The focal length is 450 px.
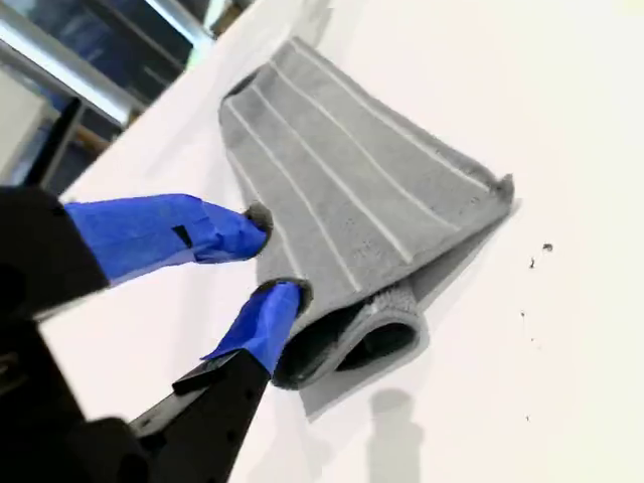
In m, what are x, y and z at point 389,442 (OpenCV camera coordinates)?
(0.026, 0.081, 0.184)

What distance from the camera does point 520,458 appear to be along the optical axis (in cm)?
15.0

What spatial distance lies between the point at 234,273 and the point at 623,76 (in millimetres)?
232

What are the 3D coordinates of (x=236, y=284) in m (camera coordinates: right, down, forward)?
(-0.057, 0.028, 0.293)

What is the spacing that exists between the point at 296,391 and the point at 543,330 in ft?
0.396

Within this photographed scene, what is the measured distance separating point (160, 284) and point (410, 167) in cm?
22.3

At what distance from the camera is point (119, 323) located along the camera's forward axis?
0.372 meters

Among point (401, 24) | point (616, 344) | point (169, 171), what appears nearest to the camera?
point (616, 344)

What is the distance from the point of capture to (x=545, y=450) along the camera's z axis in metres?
0.146

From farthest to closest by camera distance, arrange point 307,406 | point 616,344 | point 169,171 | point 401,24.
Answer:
1. point 169,171
2. point 401,24
3. point 307,406
4. point 616,344

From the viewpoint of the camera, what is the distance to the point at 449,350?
0.184m

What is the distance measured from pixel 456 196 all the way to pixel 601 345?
0.088 m

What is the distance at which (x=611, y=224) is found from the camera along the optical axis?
164 millimetres

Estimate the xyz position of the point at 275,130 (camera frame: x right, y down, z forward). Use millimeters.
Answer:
(-38, -83, 342)

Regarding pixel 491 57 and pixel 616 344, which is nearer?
pixel 616 344

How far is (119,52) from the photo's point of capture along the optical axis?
2.074 metres

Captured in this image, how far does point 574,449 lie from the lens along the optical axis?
0.141 meters

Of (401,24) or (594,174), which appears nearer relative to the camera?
(594,174)

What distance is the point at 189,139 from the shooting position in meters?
0.465

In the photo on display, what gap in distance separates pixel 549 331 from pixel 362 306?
2.69 inches

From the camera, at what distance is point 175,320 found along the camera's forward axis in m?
0.322

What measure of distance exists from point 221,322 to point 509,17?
0.244 m
